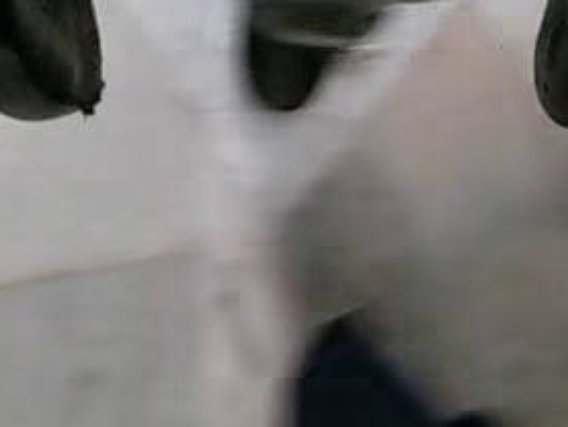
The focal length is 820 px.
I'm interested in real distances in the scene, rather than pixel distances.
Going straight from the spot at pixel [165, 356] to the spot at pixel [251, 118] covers 7.3 inches.
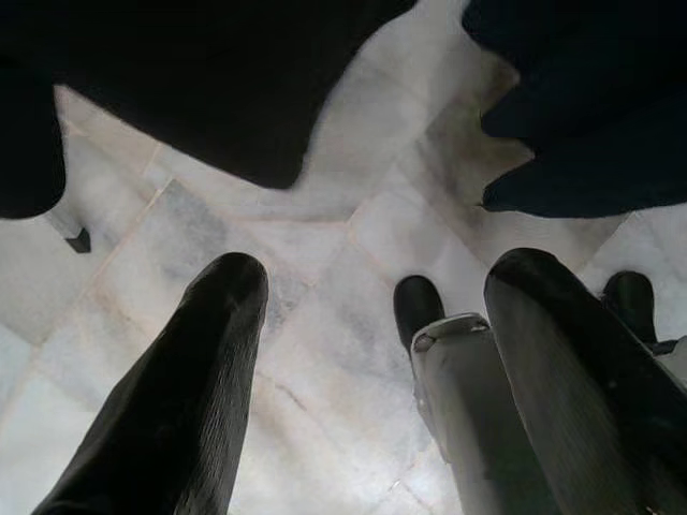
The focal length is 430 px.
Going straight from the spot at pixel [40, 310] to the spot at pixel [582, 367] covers 30.0 inches.
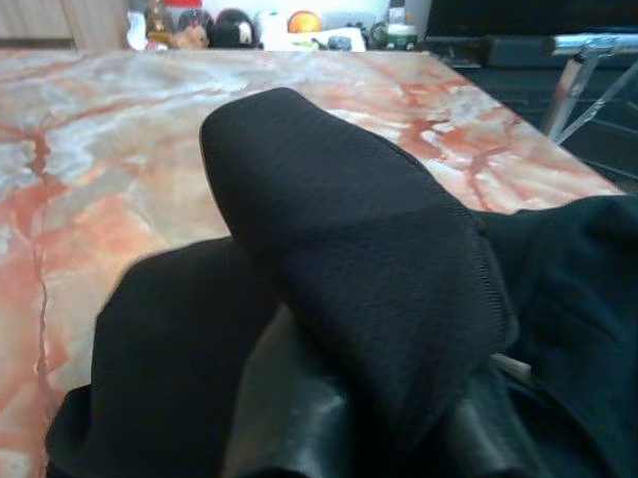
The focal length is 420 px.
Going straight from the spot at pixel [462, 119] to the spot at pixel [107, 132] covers 13.4 inches.
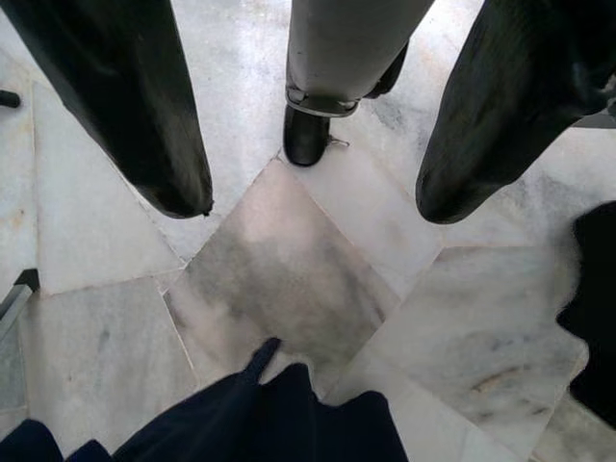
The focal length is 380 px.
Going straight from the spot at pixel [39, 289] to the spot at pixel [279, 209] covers 16.1 inches.
